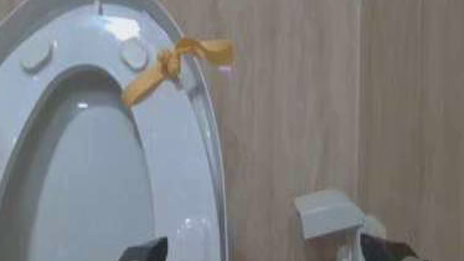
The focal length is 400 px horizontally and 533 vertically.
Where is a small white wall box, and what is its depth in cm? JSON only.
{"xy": [328, 211], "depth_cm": 72.2}
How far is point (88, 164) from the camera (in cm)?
54.7
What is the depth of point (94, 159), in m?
0.548
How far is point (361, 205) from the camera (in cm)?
81.8
